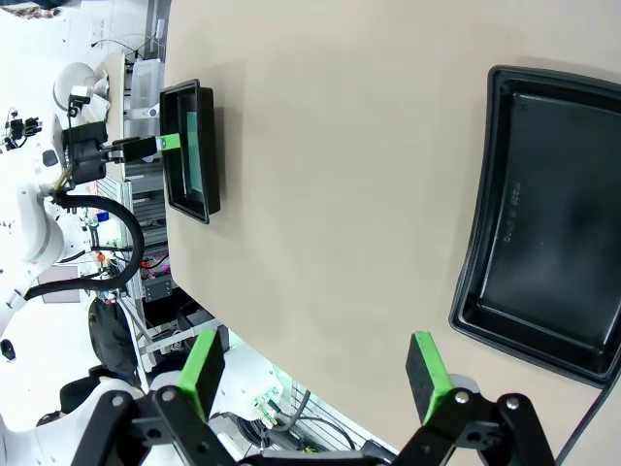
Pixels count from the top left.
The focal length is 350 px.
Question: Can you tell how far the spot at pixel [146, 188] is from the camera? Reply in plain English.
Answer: In camera coordinates, the spot at pixel [146, 188] has a depth of 154.6 cm.

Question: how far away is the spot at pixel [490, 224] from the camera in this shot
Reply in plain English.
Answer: The camera's distance to the spot at pixel [490, 224] comes out to 22.2 cm.

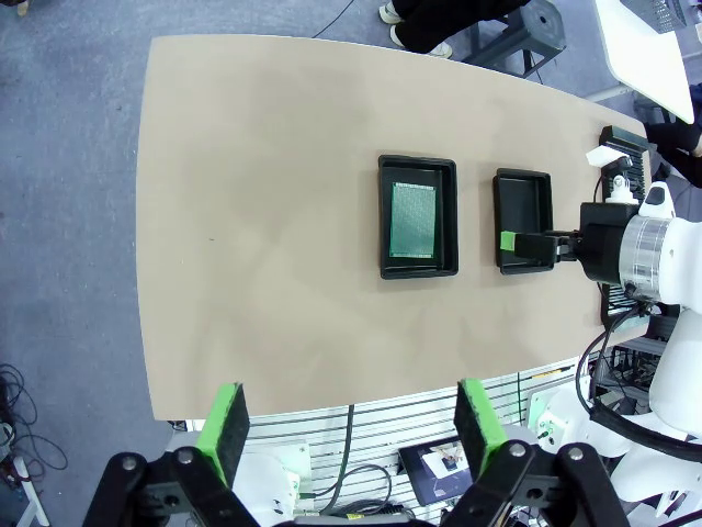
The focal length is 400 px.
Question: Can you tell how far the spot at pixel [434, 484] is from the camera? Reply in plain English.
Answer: In camera coordinates, the spot at pixel [434, 484] has a depth of 74.7 cm.

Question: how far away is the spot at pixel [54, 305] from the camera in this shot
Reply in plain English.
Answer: The camera's distance to the spot at pixel [54, 305] comes out to 120.2 cm.

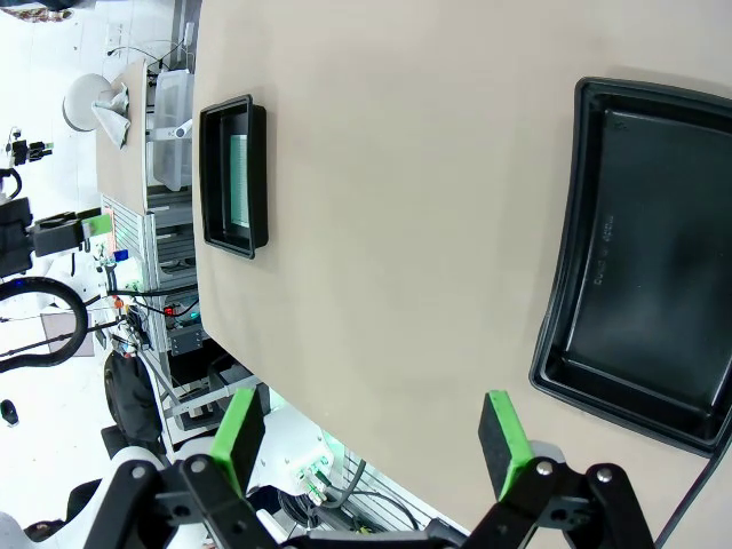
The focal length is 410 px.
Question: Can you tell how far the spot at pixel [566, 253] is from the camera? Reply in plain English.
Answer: In camera coordinates, the spot at pixel [566, 253] has a depth of 21.1 cm.

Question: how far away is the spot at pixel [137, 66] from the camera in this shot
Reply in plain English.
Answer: The camera's distance to the spot at pixel [137, 66] comes out to 123.2 cm.

